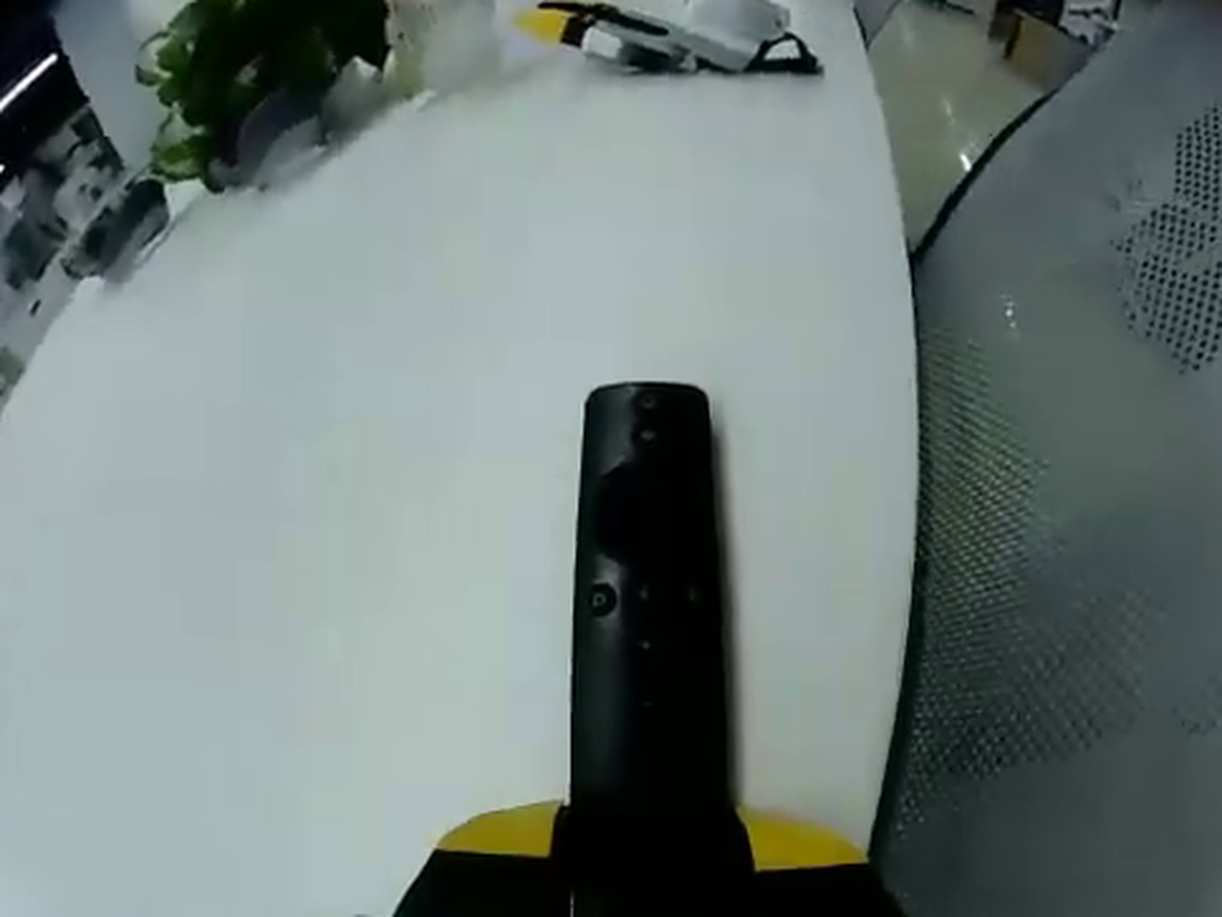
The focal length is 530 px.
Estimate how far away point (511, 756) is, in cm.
12.8
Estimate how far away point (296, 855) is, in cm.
11.6
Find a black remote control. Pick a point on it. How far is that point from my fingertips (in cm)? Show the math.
Where the fingertips would meet: at (645, 745), depth ≈ 12.4 cm
Black remote control: at (655, 829), depth ≈ 9.9 cm
Forward = object depth - fingertip depth = 9.9 - 12.4 = -2.5 cm
Right of the fingertips ≈ 0.2 cm
Down from the fingertips ≈ 1.0 cm
Distance = √(forward² + right² + down²) = √((-2.5)² + 0.2² + 1.0²) = 2.7 cm
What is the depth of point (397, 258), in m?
0.210
